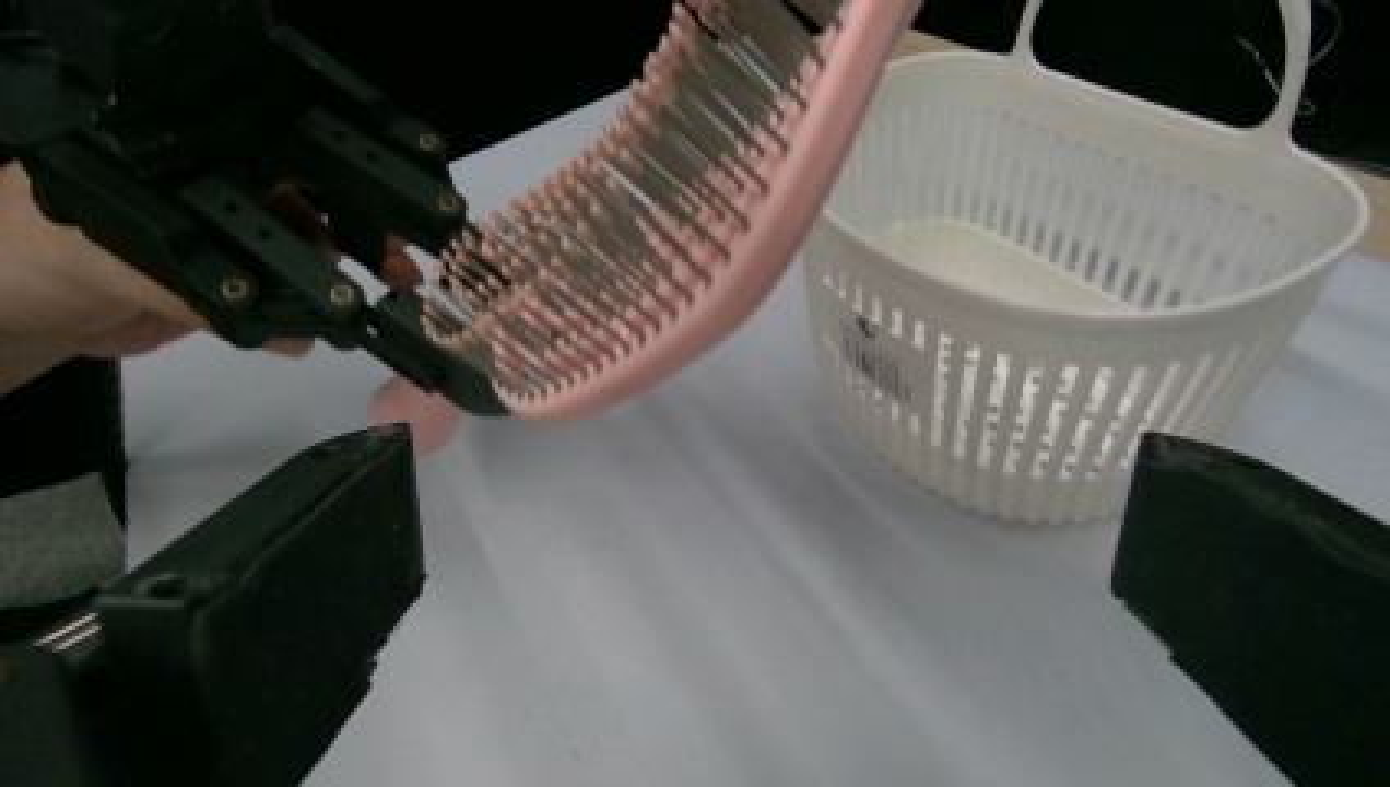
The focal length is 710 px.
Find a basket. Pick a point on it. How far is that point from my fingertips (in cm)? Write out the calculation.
Where the fingertips would meet: at (749, 448), depth ≈ 11.2 cm
Basket: at (1073, 250), depth ≈ 26.4 cm
Forward = object depth - fingertip depth = 26.4 - 11.2 = 15.2 cm
Right of the fingertips ≈ 13.3 cm
Down from the fingertips ≈ -6.2 cm
Total distance = √(forward² + right² + down²) = √(15.2² + 13.3² + (-6.2)²) = 21.1 cm
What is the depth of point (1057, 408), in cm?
19.4
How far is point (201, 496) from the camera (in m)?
0.318
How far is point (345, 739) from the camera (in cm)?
23.2
